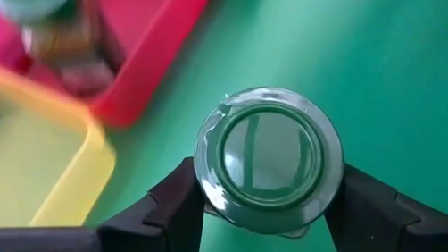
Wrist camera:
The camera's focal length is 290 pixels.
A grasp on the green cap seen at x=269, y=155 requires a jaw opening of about 4 centimetres.
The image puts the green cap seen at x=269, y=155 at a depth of 8 centimetres.
